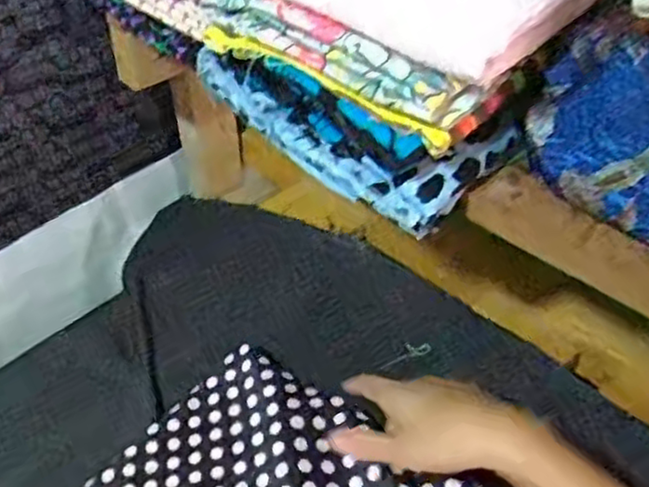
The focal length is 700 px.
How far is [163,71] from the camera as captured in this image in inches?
23.78

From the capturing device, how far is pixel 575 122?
1.236ft

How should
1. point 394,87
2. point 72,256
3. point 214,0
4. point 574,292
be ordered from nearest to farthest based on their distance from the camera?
point 394,87, point 214,0, point 574,292, point 72,256

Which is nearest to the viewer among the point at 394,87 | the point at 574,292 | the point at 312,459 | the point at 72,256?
the point at 394,87

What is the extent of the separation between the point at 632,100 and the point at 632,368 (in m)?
0.299

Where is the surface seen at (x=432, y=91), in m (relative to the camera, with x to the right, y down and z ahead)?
(0.055, -0.080, 0.372)

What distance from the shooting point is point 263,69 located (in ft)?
1.423

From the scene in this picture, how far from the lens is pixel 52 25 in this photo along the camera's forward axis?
655 mm

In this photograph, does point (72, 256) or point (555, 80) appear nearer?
point (555, 80)

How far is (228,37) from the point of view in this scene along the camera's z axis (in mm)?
449

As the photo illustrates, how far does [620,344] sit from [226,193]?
1.277 ft

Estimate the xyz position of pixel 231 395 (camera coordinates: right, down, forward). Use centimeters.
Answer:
(-7.6, 12.2, 56.3)

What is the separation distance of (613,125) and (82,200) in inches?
23.47

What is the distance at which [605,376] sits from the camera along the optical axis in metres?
0.608

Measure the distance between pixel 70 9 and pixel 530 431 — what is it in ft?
1.805

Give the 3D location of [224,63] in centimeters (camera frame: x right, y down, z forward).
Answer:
(-6.7, -12.1, 46.0)

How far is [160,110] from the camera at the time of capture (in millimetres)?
789

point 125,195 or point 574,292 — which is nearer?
point 574,292

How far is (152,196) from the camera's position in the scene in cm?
86.5

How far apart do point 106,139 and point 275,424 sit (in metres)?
0.404

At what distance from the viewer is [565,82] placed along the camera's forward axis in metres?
0.387

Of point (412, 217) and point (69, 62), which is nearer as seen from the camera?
point (412, 217)

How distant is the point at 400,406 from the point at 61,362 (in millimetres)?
311
